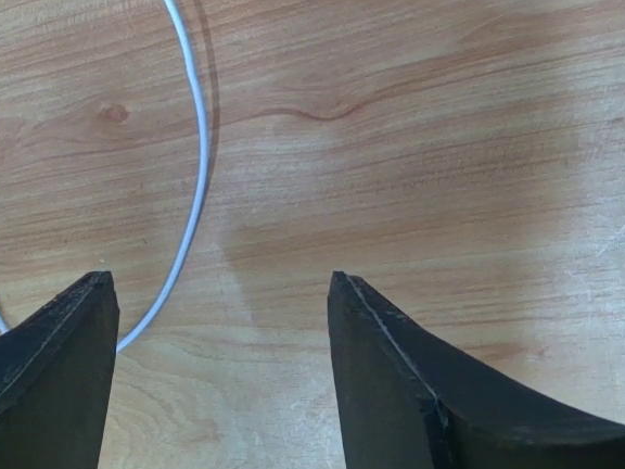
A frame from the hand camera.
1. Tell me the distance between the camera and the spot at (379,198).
around 17.0 centimeters
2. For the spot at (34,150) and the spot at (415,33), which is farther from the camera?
the spot at (34,150)
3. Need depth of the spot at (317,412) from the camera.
around 18.1 centimeters
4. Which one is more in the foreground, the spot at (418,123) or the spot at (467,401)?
the spot at (467,401)
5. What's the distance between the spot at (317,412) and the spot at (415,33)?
around 9.6 centimeters
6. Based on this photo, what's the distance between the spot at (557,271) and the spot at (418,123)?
around 4.5 centimeters
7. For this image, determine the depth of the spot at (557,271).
around 16.3 centimeters
